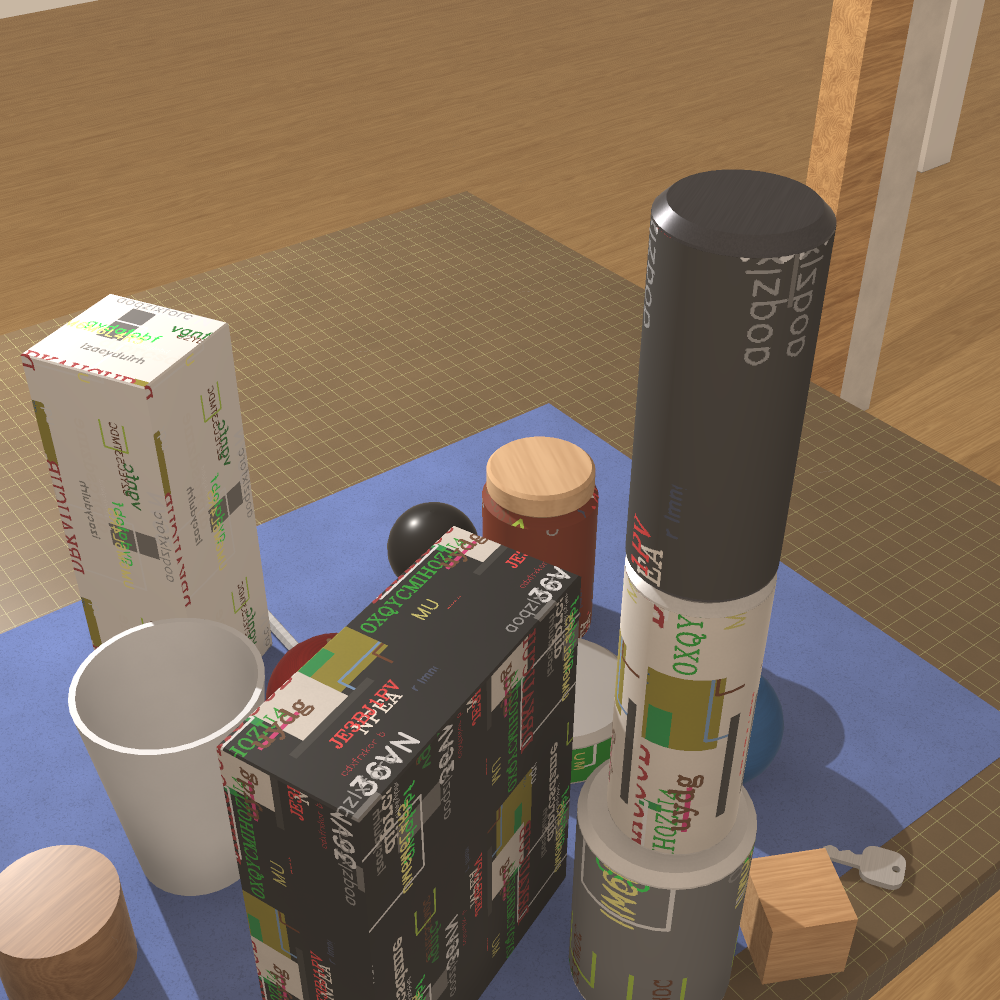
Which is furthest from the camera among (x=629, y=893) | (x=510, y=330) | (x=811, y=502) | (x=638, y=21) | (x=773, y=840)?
(x=638, y=21)

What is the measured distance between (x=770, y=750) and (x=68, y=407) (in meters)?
0.38

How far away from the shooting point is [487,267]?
1.17m

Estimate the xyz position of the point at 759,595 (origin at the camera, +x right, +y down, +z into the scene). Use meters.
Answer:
(0.088, 0.032, 0.448)

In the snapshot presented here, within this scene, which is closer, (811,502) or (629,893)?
(629,893)

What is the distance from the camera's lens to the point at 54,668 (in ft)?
2.50

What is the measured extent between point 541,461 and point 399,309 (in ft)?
1.37

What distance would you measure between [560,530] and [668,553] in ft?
0.94

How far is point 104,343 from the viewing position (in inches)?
24.87

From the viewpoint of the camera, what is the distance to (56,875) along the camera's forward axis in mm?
590

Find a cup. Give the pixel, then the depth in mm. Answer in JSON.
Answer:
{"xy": [163, 709], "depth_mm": 648}

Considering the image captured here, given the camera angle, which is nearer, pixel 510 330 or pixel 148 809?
pixel 148 809

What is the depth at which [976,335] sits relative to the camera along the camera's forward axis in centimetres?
288.1

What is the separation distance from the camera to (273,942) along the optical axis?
51.4 cm

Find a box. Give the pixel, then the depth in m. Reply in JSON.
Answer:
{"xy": [412, 783], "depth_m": 0.456}

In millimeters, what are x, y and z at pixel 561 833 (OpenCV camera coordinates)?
(29, 156, 618)

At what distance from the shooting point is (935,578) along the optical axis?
2.722ft

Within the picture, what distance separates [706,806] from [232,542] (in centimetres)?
31.6

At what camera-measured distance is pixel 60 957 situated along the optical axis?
55.9cm
